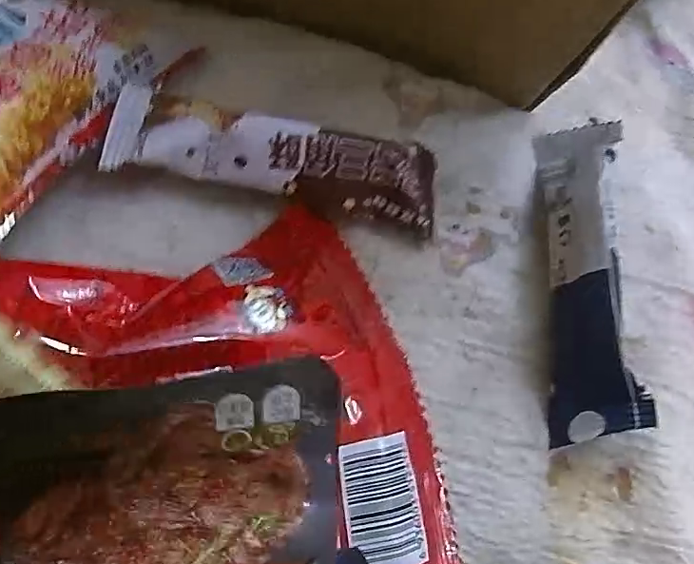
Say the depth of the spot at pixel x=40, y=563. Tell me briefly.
Approximately 3.2 in.
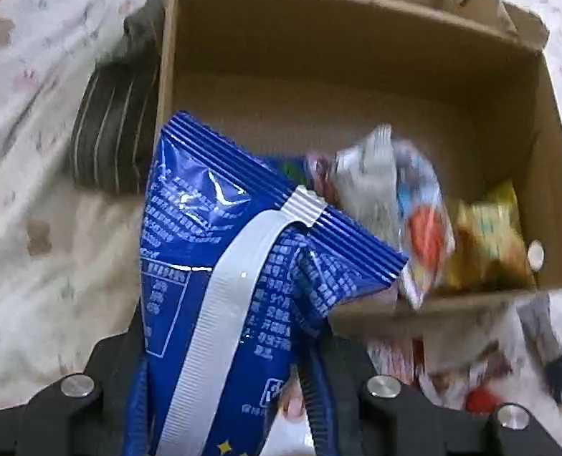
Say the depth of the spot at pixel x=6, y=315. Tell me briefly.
Approximately 9.5 in.
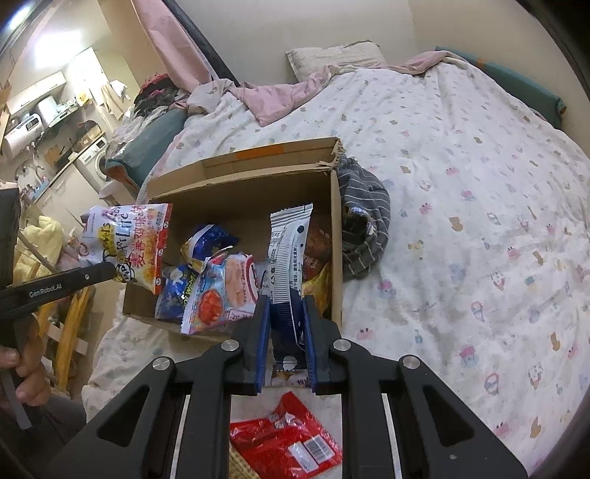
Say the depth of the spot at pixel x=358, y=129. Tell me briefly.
Approximately 19.4 in.
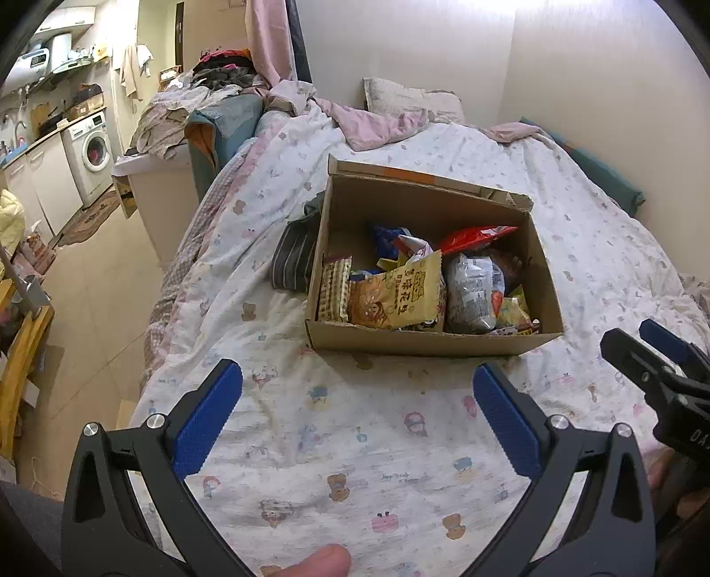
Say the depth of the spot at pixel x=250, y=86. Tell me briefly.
Approximately 27.2 in.
